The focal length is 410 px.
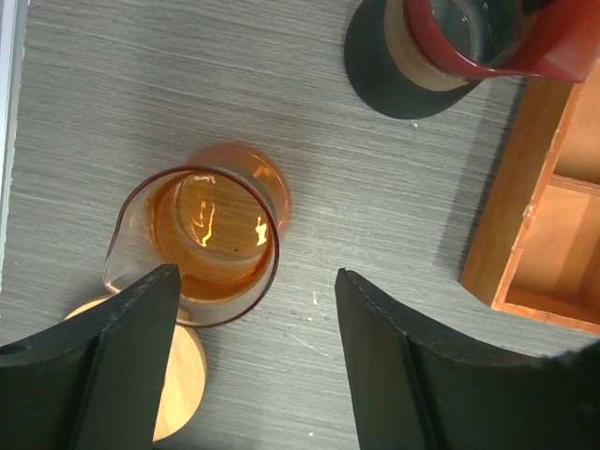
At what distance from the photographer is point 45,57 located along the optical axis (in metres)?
0.267

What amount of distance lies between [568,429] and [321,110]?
0.261 metres

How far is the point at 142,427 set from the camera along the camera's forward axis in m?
0.103

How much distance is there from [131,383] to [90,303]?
218 mm

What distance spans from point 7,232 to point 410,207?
304mm

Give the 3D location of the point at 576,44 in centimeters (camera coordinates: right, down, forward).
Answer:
(10.8, -7.1, 17.0)

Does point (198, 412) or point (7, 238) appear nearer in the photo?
point (7, 238)

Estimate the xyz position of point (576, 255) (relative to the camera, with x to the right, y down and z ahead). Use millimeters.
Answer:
(199, 22, 312)

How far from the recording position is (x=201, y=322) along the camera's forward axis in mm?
188

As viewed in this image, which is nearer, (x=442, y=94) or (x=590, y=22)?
(x=590, y=22)

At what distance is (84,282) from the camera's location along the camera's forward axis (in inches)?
11.81

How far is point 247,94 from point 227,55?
29 millimetres

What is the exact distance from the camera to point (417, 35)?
17.2 centimetres

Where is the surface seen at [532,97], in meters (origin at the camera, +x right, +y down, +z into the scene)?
(0.152, -0.084, 0.280)

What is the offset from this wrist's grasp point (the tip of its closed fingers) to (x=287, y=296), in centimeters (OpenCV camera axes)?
(0.7, 3.6, 16.2)

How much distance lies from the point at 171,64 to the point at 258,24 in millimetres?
65

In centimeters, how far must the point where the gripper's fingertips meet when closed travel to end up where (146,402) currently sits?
5.8

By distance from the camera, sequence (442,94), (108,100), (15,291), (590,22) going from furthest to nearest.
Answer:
(15,291) → (108,100) → (442,94) → (590,22)

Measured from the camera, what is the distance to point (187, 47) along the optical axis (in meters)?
0.272

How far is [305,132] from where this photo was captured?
11.30 inches

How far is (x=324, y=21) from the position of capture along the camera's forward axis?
274mm

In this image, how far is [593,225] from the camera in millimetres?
308

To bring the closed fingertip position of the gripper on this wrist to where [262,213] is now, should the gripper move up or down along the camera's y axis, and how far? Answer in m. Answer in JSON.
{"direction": "up", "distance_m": 0.027}

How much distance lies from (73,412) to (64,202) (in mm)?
268

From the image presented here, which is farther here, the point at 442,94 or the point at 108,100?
the point at 108,100

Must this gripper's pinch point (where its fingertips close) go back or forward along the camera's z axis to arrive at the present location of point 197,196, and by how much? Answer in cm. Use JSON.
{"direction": "forward", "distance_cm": 14.0}

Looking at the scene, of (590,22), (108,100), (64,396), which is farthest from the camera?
(108,100)
